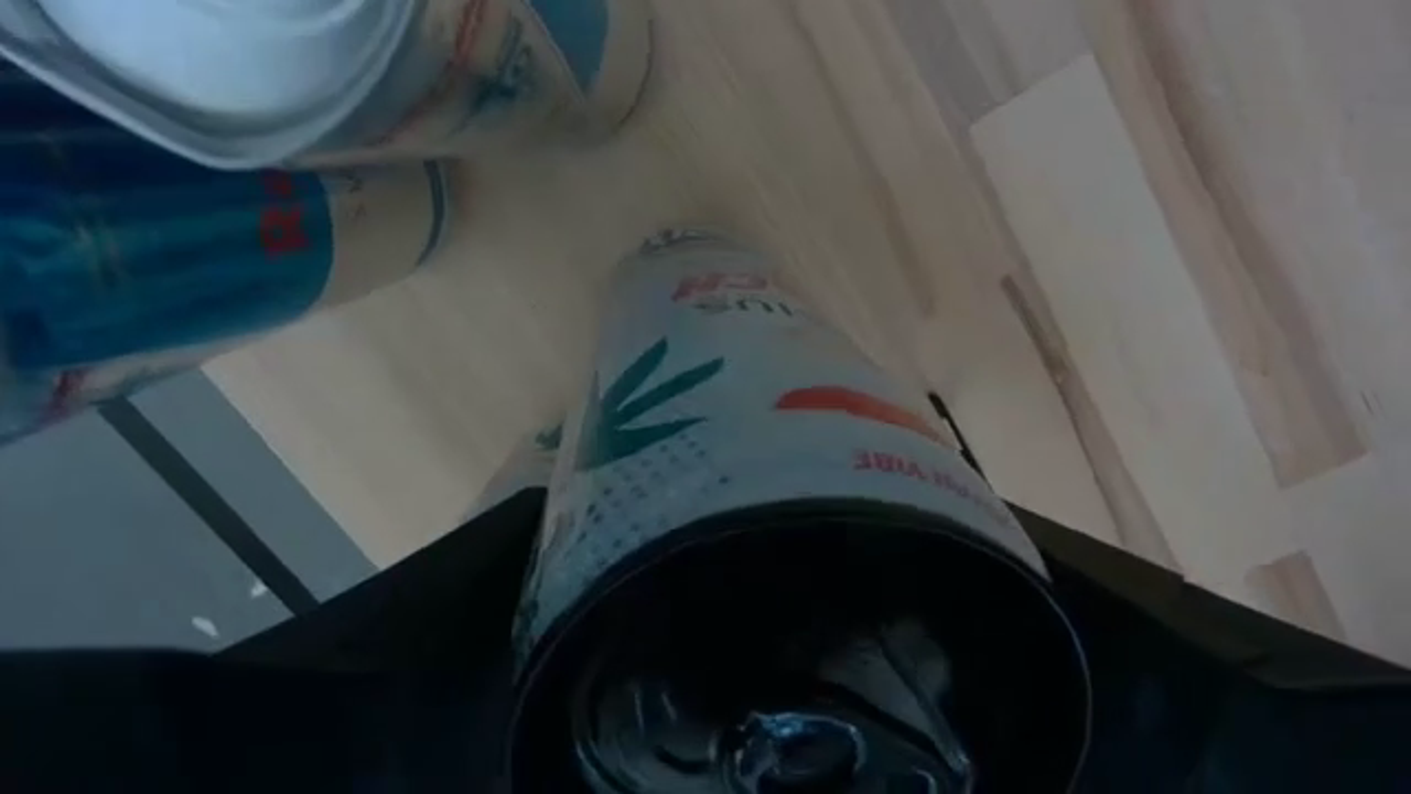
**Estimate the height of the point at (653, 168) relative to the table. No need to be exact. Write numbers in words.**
four centimetres

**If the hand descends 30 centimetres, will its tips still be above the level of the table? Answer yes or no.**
no

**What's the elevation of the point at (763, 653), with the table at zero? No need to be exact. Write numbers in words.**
nineteen centimetres

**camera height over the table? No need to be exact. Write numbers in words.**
twenty-five centimetres

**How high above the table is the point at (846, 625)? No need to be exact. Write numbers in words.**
nineteen centimetres

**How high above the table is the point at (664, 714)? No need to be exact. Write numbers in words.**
twenty centimetres

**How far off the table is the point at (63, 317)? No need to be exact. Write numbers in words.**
seventeen centimetres

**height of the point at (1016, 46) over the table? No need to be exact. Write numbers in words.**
zero centimetres

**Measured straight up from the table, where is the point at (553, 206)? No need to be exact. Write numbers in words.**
four centimetres

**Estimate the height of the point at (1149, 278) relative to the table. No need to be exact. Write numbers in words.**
zero centimetres

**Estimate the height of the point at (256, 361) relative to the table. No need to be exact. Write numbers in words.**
four centimetres

